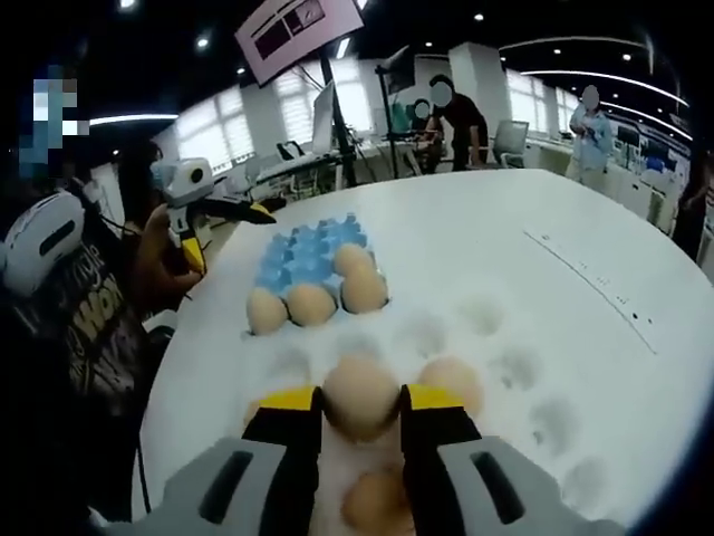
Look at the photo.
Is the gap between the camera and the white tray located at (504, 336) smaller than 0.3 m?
yep
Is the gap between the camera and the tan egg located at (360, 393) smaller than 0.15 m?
yep
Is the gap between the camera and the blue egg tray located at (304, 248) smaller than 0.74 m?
yep
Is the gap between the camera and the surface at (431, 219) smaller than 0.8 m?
yep
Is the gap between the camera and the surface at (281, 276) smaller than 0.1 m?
nope
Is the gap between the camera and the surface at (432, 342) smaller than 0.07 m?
nope
